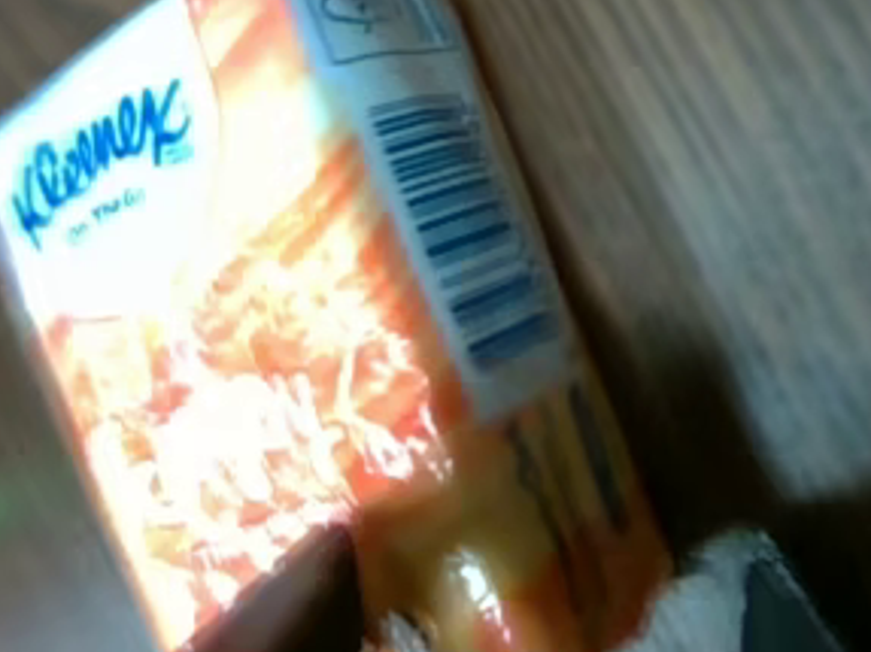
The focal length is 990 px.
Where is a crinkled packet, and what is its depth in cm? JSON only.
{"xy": [265, 241], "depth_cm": 9.1}
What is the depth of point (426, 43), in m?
0.098
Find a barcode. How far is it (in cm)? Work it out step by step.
Location: (481, 265)
Edges: (414, 99), (518, 354)
Span in the image = sqrt((518 - 414)^2 + (354 - 99)^2) = 275 px
True span ≈ 2.6 cm
Distance from the camera = focal length * true span / span in the image = 990 * 2.6 / 275 = 9.4 cm
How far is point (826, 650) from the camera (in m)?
0.068
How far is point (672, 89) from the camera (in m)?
0.093
